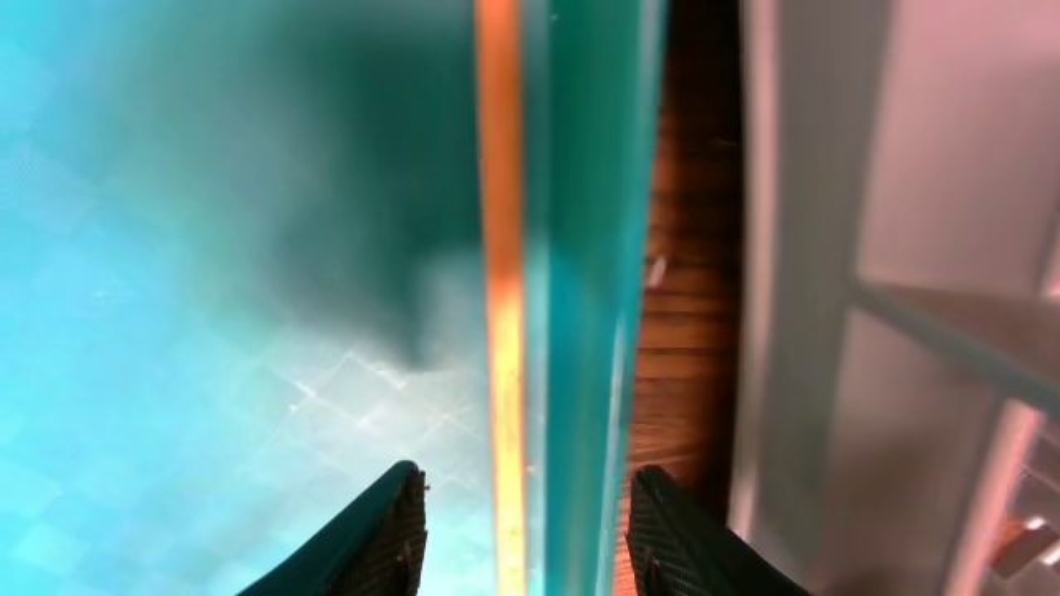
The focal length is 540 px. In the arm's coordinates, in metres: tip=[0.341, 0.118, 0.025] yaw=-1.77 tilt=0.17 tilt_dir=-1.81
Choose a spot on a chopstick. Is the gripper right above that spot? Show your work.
Chopstick: at (502, 298)
Going straight down, the gripper lands at: (504, 399)
Gap right in the picture ~ 0.000 m
Gap up in the picture ~ 0.025 m
Picture right, in the arm's axes = (cos(yaw), sin(yaw)) = (cos(-1.77), sin(-1.77)) = (-0.198, -0.980)
Picture up, in the arm's axes = (-sin(yaw), cos(yaw)) = (0.980, -0.198)
Move = gap right * picture right + gap up * picture up = 0.000 * (-0.198, -0.980) + 0.025 * (0.980, -0.198) = (0.025, -0.005) m
New position = tip + move = (0.341, 0.118) + (0.025, -0.005) = (0.366, 0.113) m
Distance to move = sqrt(0.025**2 + (-0.005)**2) = 0.025 m
Lined up (within 0.02 m)? 0.025 >= 0.02, so no
